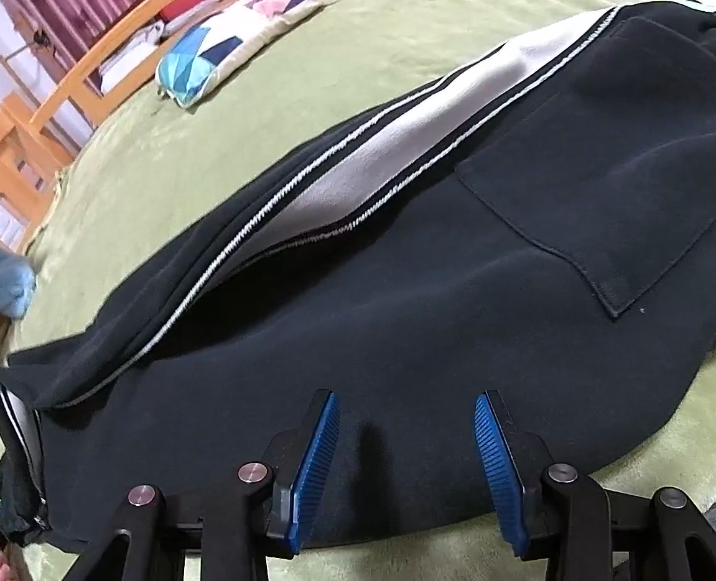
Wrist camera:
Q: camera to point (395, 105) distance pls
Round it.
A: 8 inches
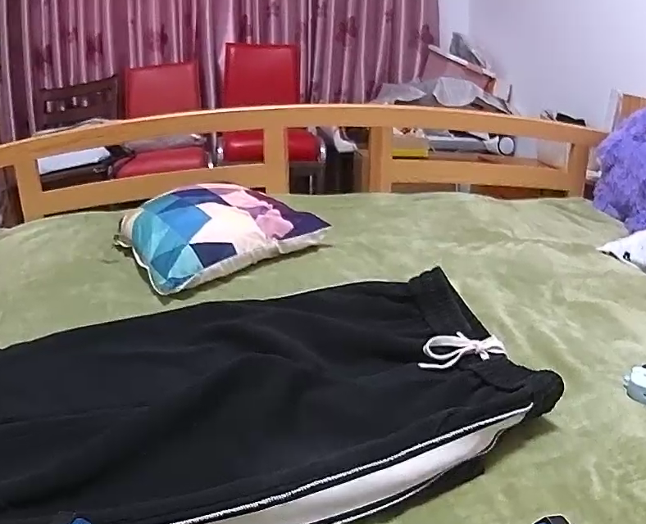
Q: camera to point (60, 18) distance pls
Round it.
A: 83 inches
